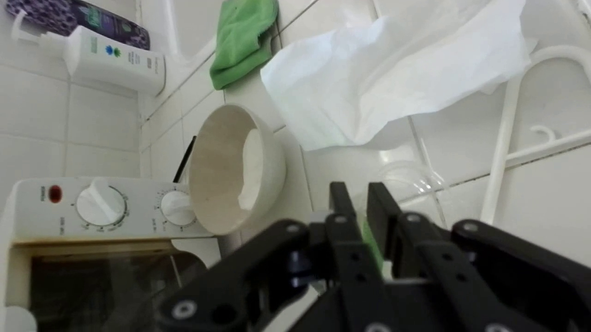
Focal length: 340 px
- Depth to the spot at x=346, y=164, please.
- 11.8 in
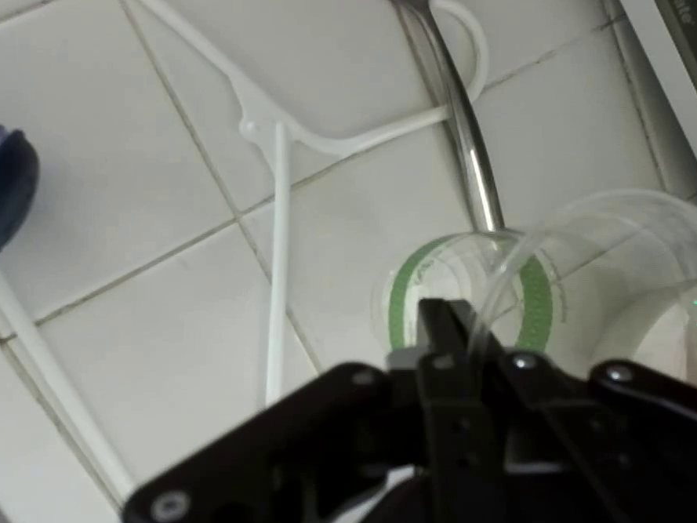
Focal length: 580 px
- Depth to the spot at x=118, y=328, please.
- 10.0 in
